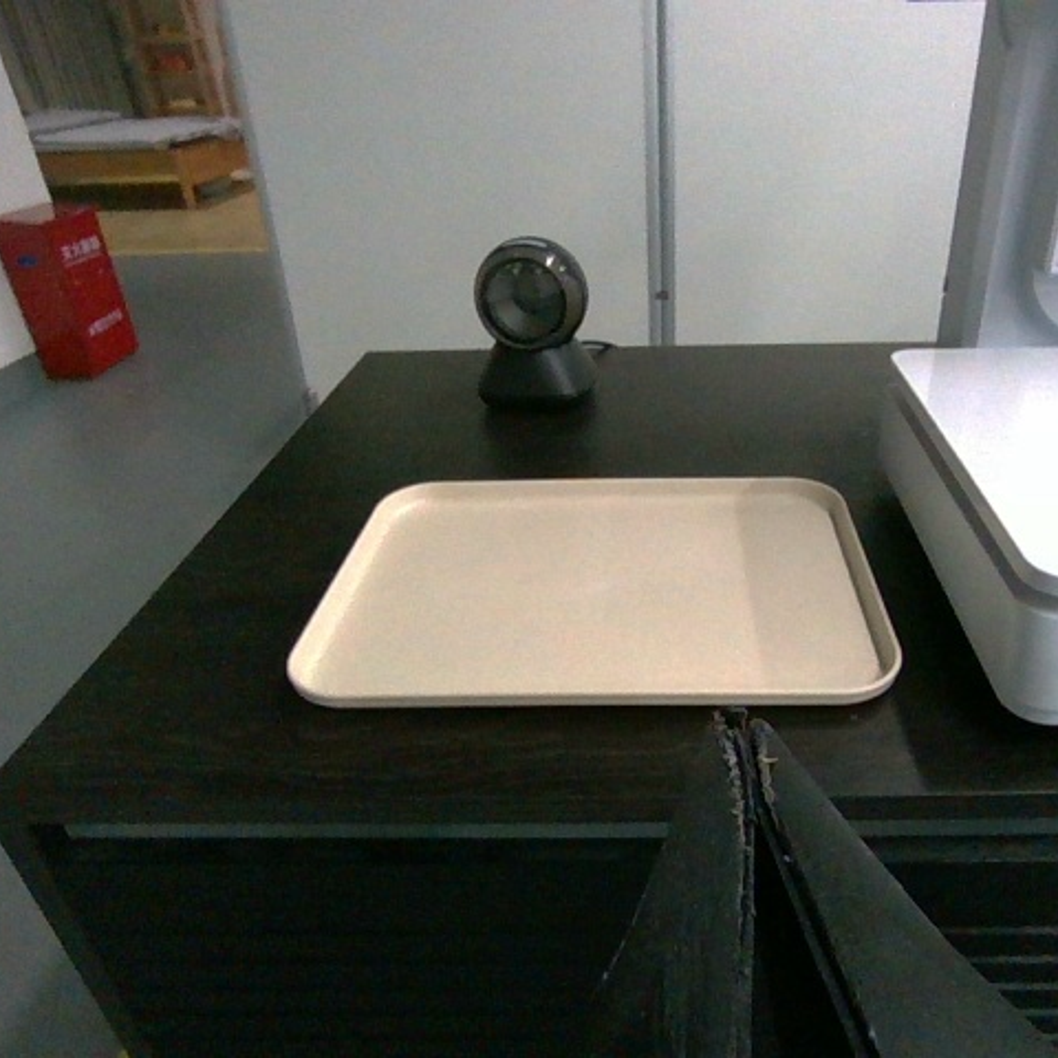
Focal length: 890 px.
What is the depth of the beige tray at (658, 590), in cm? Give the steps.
Actual size ≈ 30.4 cm
Edge pixels: (326, 594), (875, 589)
Size in the image = √((875 - 326)² + (594 - 589)²) = 549 px
Distance from the camera = focal length · actual size / size in the image = 890 · 30.4 / 549 = 49.3 cm
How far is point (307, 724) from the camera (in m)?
0.420
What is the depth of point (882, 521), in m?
0.568
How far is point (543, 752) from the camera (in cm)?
40.1
